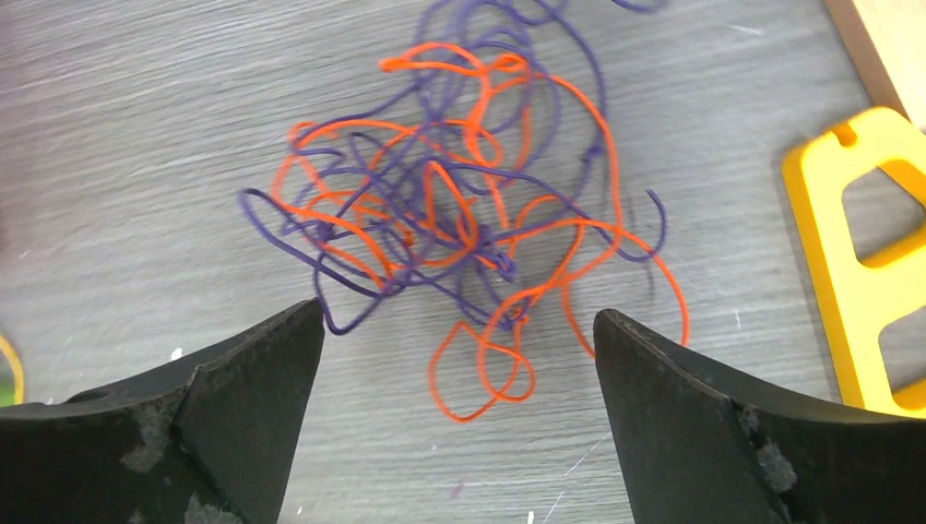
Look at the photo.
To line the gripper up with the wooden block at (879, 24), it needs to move 0.15 meters to the right.
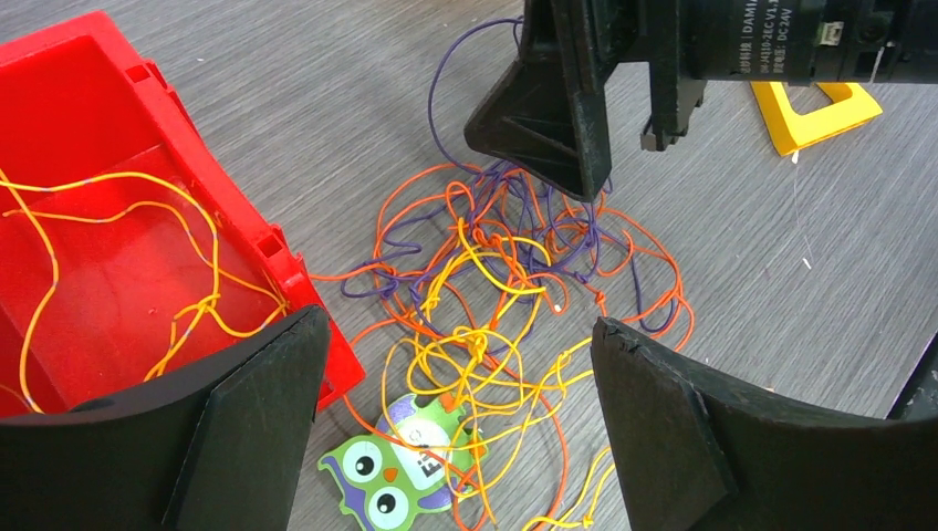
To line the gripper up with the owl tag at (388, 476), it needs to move 0.03 meters to the left.
